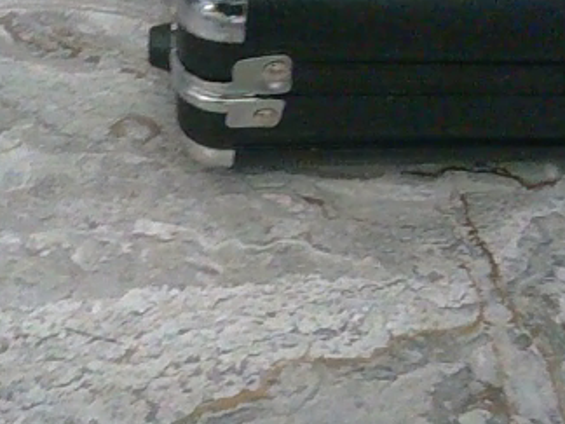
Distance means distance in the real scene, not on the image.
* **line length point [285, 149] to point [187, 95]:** 0.032 m.
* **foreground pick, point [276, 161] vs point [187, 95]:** Point [187, 95].
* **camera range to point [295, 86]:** 0.162 m.
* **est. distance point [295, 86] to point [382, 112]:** 0.026 m.
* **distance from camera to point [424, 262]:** 0.183 m.
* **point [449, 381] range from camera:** 0.164 m.
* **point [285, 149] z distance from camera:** 0.182 m.
